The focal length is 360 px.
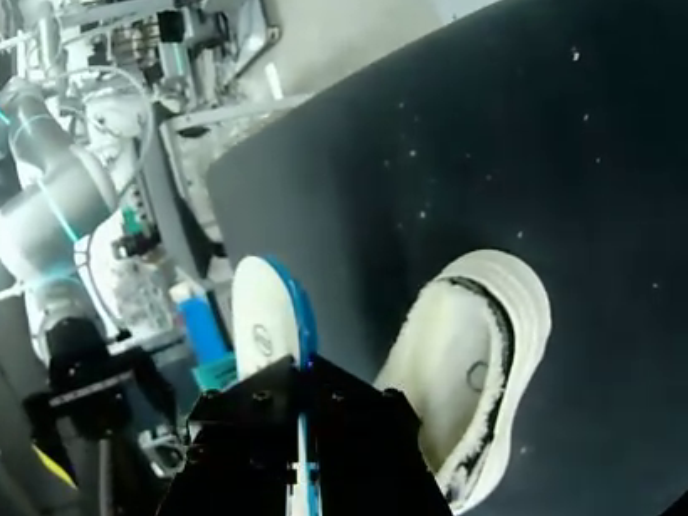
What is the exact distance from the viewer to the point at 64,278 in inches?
12.97

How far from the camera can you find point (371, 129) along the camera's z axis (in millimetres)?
250

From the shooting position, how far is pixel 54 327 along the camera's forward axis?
264 mm

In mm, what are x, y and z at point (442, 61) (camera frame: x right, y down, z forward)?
(61, -113, 179)

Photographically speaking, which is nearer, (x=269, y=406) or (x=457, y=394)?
(x=269, y=406)

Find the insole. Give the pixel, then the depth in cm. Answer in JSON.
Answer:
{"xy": [265, 307], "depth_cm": 12.7}

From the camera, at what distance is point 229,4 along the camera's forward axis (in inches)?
56.35

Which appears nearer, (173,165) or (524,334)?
(524,334)

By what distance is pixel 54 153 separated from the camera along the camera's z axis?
1.051ft

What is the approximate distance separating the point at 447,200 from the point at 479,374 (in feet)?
0.397

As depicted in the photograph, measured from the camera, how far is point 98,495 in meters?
2.758

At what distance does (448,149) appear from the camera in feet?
0.666

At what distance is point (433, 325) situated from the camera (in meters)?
0.223

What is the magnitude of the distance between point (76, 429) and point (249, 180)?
39.0 cm

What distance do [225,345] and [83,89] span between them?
2808mm

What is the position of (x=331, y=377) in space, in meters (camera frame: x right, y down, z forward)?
(-0.003, 0.035, 0.100)

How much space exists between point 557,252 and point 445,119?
0.100 metres

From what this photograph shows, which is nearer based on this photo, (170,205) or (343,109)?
(343,109)

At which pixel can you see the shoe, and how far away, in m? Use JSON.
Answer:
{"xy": [475, 377], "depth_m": 0.230}
